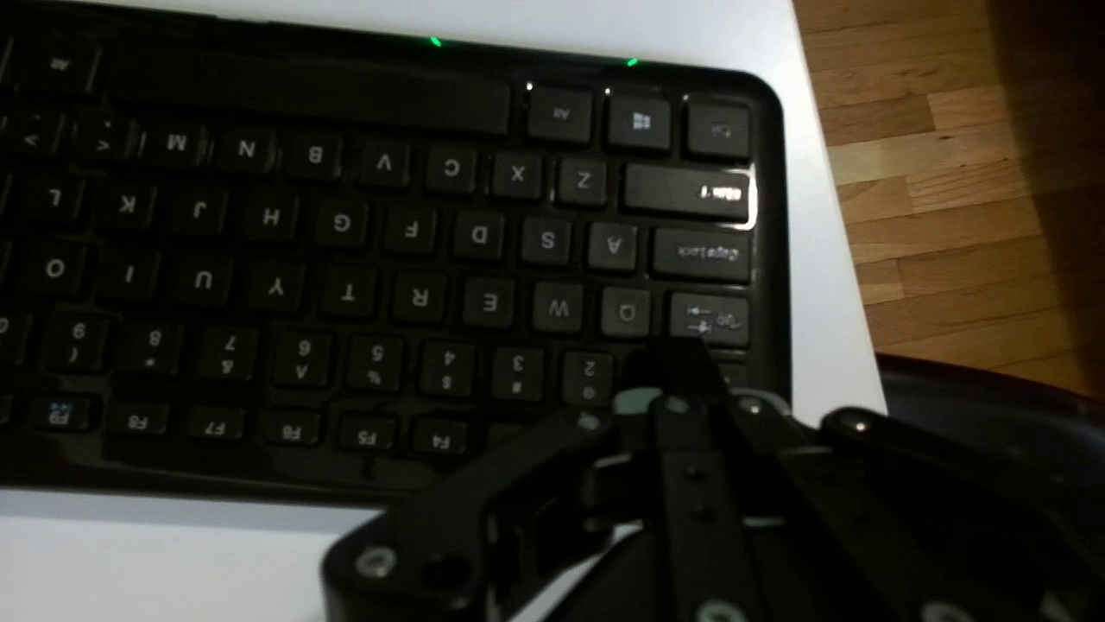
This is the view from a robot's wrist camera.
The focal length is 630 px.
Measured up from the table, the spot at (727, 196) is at 1.9 centimetres.
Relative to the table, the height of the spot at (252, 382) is 2.0 centimetres.
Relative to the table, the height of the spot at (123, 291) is 1.9 centimetres.
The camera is 19.2 centimetres above the table.
